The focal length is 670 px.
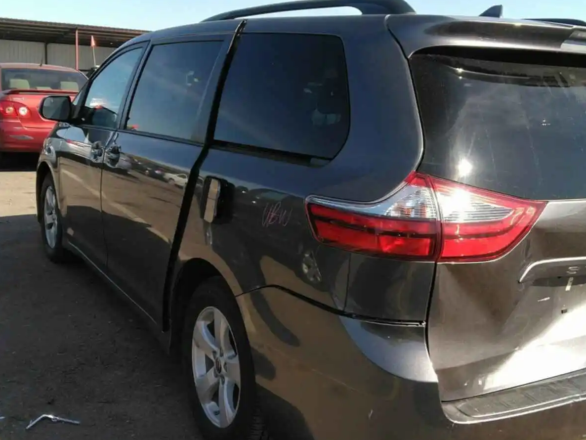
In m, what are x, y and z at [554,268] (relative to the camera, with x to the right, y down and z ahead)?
(0.88, 0.16, 2.25)

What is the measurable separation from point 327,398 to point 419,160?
2.75 ft

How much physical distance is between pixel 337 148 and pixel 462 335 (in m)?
0.75

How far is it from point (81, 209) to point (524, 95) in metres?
3.29

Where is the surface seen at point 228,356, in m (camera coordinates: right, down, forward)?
(-0.28, 0.58, 2.86)

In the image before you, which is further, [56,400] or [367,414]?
[56,400]

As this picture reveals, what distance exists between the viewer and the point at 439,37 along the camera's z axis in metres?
2.25

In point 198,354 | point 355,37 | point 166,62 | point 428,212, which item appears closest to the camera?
point 428,212

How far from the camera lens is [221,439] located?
2893mm

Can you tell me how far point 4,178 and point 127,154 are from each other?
278 inches

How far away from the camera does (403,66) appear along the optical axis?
2245mm

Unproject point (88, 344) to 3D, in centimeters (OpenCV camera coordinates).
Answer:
(-126, 76, 413)

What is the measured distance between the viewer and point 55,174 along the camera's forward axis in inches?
210

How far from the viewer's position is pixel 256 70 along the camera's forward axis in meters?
2.96

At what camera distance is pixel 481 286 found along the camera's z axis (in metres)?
2.15

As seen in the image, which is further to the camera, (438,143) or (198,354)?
(198,354)

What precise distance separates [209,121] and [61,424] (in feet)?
5.29

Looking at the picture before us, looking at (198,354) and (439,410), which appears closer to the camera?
(439,410)

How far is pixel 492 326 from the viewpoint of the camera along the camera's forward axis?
221 centimetres

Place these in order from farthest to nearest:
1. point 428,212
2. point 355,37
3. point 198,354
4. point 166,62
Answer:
1. point 166,62
2. point 198,354
3. point 355,37
4. point 428,212

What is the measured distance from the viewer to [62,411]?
11.0 feet

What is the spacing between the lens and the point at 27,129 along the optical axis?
10.2 m

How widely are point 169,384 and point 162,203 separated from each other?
3.40ft
